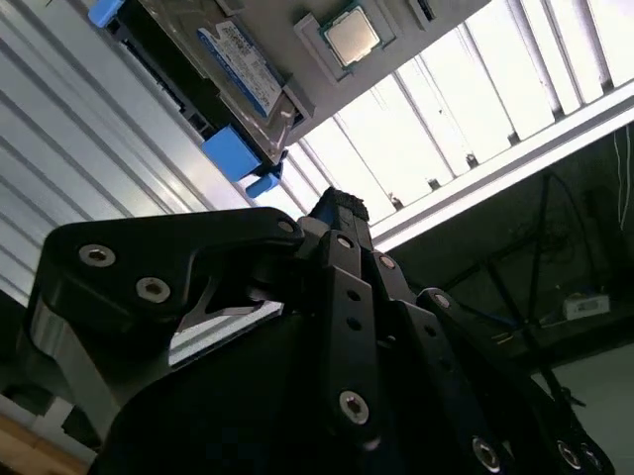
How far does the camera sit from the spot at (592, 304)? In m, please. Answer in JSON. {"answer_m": 1.456}
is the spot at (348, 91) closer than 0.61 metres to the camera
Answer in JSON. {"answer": true}
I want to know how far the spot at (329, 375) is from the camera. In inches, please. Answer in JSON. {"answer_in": 2.6}
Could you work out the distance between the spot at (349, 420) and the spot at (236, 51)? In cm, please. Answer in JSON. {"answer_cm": 24.7}
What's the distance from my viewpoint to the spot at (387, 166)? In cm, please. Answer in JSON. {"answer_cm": 37.5}
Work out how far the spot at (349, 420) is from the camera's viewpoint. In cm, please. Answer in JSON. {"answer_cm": 6.1}
